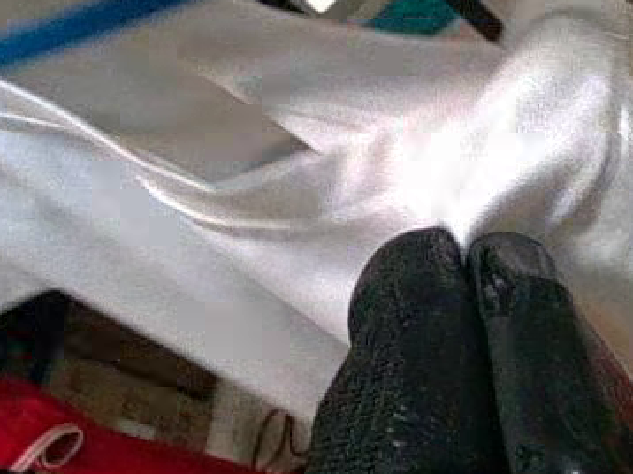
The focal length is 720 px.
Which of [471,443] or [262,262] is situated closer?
[471,443]

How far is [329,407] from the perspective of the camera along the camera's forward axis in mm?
69

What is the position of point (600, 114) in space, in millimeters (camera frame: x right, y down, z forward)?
(40, -17, 96)

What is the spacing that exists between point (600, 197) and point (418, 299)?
4.7 centimetres

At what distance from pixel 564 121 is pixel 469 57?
0.029m

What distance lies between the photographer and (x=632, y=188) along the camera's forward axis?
0.343ft

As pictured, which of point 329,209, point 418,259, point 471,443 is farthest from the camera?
point 329,209

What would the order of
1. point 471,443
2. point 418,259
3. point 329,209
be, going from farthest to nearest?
point 329,209 > point 418,259 > point 471,443

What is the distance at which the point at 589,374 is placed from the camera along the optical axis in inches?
2.43

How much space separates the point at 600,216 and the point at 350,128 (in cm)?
5.2

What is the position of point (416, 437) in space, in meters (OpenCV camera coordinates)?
(0.008, 0.016, 0.057)

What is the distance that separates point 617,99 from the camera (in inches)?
3.82

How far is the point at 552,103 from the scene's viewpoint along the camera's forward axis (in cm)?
9.8

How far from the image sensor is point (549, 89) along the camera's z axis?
97mm

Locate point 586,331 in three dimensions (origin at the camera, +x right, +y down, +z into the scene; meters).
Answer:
(0.027, 0.010, 0.068)

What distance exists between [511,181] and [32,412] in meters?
0.719

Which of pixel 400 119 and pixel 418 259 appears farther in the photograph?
pixel 400 119

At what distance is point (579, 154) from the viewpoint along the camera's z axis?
0.321 ft

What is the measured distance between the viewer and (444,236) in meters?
0.086

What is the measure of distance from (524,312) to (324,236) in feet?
0.195

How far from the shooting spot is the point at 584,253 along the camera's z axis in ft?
0.356
